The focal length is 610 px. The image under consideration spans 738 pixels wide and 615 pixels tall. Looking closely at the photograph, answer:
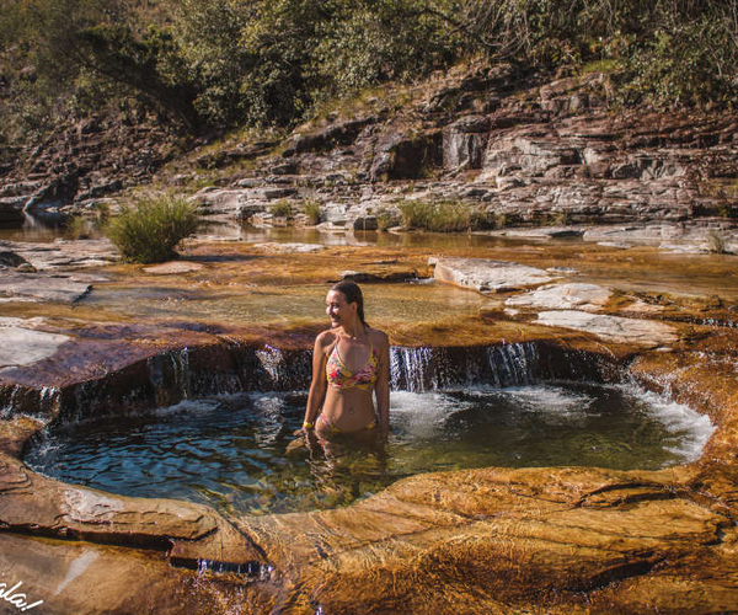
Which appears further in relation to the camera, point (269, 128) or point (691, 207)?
point (269, 128)

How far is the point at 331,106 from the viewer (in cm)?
2350

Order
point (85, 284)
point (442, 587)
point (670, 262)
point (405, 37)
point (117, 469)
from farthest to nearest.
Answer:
point (405, 37), point (670, 262), point (85, 284), point (117, 469), point (442, 587)

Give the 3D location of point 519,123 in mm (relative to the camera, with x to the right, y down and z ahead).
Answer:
(4514, -5509, 18391)

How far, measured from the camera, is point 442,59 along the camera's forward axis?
72.8ft

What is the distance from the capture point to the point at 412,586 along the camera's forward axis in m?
1.87

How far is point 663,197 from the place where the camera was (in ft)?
45.5

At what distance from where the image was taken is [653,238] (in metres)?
11.8

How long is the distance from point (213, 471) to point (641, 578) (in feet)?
6.95

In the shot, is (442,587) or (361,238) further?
(361,238)

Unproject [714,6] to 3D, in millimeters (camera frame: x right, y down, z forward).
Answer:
(7978, -6954, 14195)

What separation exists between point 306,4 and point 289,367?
77.9 feet

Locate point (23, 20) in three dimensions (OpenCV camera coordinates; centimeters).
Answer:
(-1863, -1551, 3316)

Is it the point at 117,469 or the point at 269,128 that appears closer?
the point at 117,469

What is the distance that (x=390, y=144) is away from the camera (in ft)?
63.9

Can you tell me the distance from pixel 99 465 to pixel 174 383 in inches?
39.2

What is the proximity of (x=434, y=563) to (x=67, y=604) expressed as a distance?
1.09m

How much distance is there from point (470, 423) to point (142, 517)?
237 cm

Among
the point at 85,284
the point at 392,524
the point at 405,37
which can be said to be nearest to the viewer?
the point at 392,524

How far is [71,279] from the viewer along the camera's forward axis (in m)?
7.04

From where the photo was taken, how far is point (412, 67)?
2200 cm

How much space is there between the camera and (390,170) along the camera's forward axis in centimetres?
1916

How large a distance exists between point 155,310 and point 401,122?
16447 millimetres
